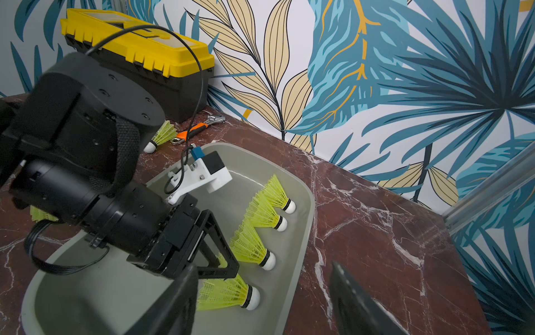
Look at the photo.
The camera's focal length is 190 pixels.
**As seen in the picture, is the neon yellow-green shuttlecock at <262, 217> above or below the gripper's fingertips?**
above

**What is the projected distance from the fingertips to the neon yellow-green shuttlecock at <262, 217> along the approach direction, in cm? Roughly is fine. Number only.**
19

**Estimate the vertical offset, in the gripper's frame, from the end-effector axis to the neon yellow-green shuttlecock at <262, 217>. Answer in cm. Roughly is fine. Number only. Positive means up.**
-13

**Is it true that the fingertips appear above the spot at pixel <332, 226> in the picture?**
no

